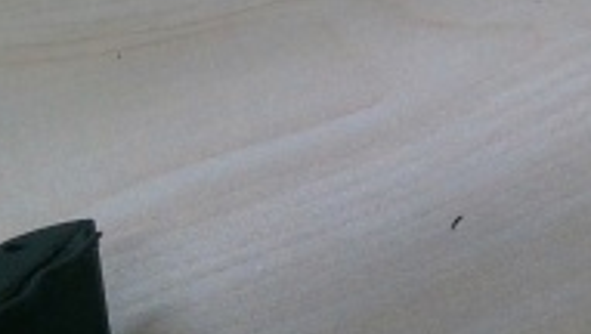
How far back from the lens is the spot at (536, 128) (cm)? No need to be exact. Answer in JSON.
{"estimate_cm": 11}
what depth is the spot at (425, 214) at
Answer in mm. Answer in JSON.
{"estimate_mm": 108}
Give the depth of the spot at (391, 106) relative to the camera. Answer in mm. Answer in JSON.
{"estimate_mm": 119}
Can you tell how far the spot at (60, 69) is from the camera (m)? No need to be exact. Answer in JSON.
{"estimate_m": 0.13}
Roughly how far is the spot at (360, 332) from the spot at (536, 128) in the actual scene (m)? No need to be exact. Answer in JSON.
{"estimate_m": 0.05}
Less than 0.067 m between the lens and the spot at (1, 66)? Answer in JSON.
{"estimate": false}
